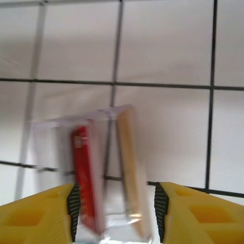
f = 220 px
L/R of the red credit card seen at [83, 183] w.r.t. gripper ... left
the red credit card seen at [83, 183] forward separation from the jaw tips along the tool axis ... 7.1 cm
